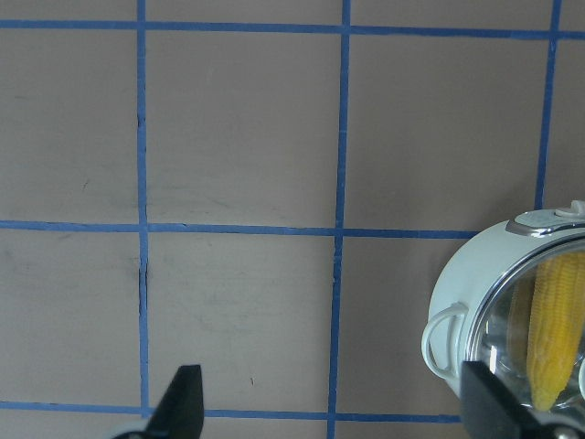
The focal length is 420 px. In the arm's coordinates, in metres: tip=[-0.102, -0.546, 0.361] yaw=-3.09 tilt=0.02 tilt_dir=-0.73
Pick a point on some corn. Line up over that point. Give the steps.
Corn: at (558, 313)
Spot straight below the gripper: (310, 241)
Offset right in the image ≈ 0.251 m
Offset up in the image ≈ -0.066 m
Image right, in the arm's axes = (cos(yaw), sin(yaw)) = (cos(-3.09), sin(-3.09)) = (-0.999, -0.052)
Image up, in the arm's axes = (-sin(yaw), cos(yaw)) = (0.052, -0.999)
Move = offset right × image right + offset up × image up = 0.251 × (-0.999, -0.052) + (-0.066) × (0.052, -0.999) = (-0.254, 0.053) m
New position = tip + move = (-0.102, -0.546) + (-0.254, 0.053) = (-0.356, -0.493) m
Distance to move = √((-0.254)² + 0.053²) = 0.259 m
Lined up already (within 0.02 m)? 0.259 ≥ 0.02, so no
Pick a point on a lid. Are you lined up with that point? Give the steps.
Lid: at (526, 334)
Spot straight below the gripper: (310, 241)
Offset right in the image ≈ 0.240 m
Offset up in the image ≈ -0.102 m
Image right, in the arm's axes = (cos(yaw), sin(yaw)) = (cos(-3.09), sin(-3.09)) = (-0.999, -0.052)
Image up, in the arm's axes = (-sin(yaw), cos(yaw)) = (0.052, -0.999)
Move = offset right × image right + offset up × image up = 0.240 × (-0.999, -0.052) + (-0.102) × (0.052, -0.999) = (-0.245, 0.089) m
New position = tip + move = (-0.102, -0.546) + (-0.245, 0.089) = (-0.347, -0.457) m
Distance to move = √((-0.245)² + 0.089²) = 0.261 m
Lined up (within 0.02 m)? 0.261 ≥ 0.02, so no
